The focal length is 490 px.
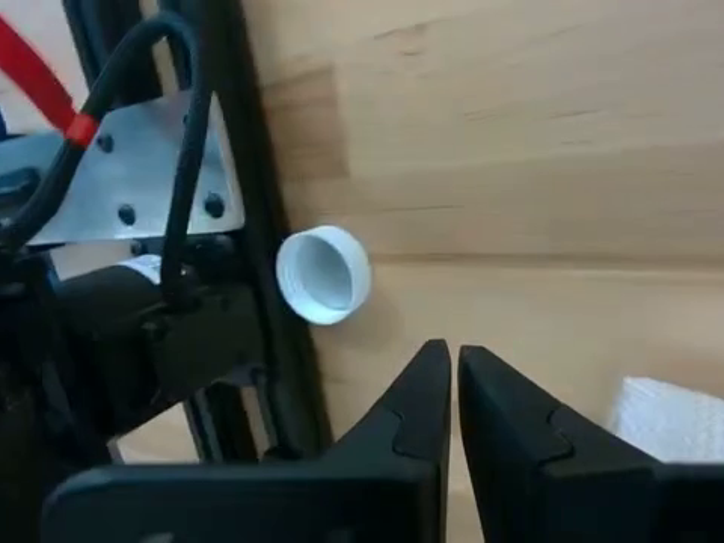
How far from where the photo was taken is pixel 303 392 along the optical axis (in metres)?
0.216

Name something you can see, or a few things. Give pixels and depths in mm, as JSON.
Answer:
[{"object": "small white cap", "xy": [325, 275], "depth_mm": 195}]

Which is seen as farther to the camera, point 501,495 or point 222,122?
point 222,122

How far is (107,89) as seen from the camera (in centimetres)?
18.0

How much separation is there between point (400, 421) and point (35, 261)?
0.395 feet

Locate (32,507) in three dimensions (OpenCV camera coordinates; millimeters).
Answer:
(-75, 54, 118)

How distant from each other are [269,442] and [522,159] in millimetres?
167

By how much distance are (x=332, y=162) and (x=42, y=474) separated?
127mm

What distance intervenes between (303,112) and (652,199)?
12.3cm

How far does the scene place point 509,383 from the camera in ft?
0.261

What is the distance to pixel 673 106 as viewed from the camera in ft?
0.398

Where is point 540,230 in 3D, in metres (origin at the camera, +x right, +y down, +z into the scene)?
(0.057, -0.013, 0.150)

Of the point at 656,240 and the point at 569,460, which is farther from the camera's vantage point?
the point at 656,240

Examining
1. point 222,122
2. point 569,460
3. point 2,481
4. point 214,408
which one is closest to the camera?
point 569,460

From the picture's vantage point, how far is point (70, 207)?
0.784 ft

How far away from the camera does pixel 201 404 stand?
0.241 m

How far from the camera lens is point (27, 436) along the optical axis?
0.120 metres

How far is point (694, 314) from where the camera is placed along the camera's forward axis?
0.133 meters
